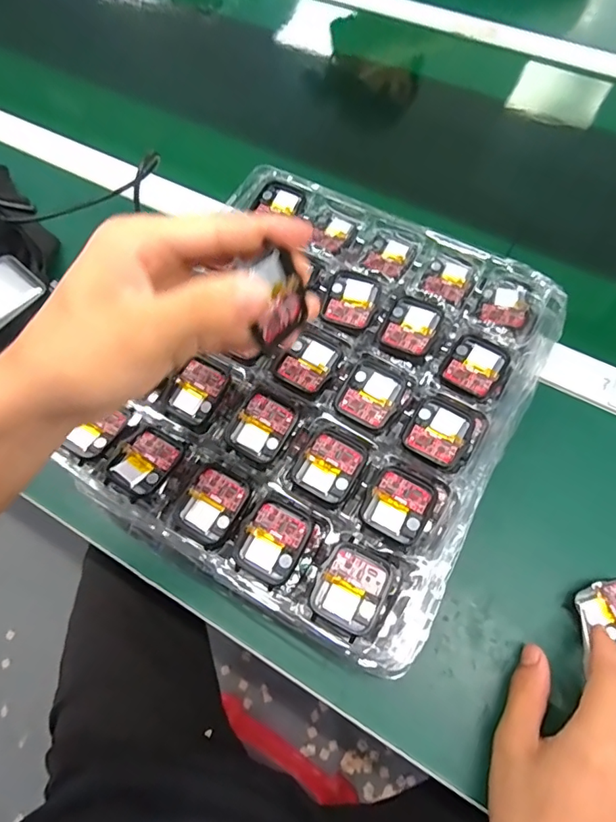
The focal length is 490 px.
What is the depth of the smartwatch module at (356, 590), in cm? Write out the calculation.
Edge pixels: (374, 556), (335, 625)
Real size ≈ 4.4 cm
Apparent size = √((374 - 335)² + (625 - 556)²) = 79 px
Distance = focal length · real size / apparent size = 490 · 4.4 / 79 = 27.3 cm
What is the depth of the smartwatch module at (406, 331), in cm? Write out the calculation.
Edge pixels: (422, 303), (397, 353)
Real size ≈ 3.9 cm
Apparent size = √((422 - 397)² + (353 - 303)²) = 56 px
Distance = focal length · real size / apparent size = 490 · 3.9 / 56 = 34.1 cm
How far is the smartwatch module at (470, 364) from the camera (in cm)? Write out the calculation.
Edge pixels: (449, 354), (501, 379)
Real size ≈ 3.9 cm
Apparent size = √((501 - 449)² + (379 - 354)²) = 58 px
Distance = focal length · real size / apparent size = 490 · 3.9 / 58 = 32.9 cm
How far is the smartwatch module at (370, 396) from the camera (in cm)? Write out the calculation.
Edge pixels: (384, 368), (354, 422)
Real size ≈ 4.0 cm
Apparent size = √((384 - 354)² + (422 - 368)²) = 62 px
Distance = focal length · real size / apparent size = 490 · 4.0 / 62 = 31.6 cm
